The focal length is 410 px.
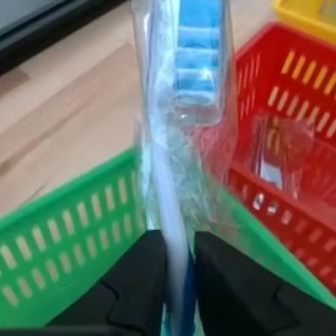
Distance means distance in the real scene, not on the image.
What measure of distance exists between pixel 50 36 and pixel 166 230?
244mm

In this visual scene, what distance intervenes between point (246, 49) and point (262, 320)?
0.616 ft

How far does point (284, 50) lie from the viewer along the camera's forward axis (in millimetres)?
245

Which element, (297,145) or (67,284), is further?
(297,145)

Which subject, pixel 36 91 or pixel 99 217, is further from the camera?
pixel 36 91

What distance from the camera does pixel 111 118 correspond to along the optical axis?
0.26 m

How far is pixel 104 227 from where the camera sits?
18.8 cm

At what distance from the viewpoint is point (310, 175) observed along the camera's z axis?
24.5 cm

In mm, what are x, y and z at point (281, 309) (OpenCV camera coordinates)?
(18, 23, 65)

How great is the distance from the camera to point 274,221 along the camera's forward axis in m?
0.19

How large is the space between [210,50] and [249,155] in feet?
0.44

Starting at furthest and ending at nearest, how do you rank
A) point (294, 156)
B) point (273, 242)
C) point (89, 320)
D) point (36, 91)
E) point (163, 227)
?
point (36, 91) → point (294, 156) → point (273, 242) → point (163, 227) → point (89, 320)

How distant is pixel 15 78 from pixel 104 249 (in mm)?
152

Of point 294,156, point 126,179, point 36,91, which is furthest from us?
point 36,91

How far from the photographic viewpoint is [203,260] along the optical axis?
0.297 feet

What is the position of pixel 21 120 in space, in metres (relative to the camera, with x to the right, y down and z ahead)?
(-0.094, -0.030, 0.256)

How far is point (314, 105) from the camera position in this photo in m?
0.25

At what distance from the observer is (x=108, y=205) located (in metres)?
0.18

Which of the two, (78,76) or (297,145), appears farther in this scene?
(78,76)

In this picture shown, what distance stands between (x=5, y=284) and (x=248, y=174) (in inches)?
4.42

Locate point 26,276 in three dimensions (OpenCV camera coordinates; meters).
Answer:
(-0.061, 0.047, 0.170)

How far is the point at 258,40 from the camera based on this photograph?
0.757 ft

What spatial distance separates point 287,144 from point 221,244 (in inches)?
6.76
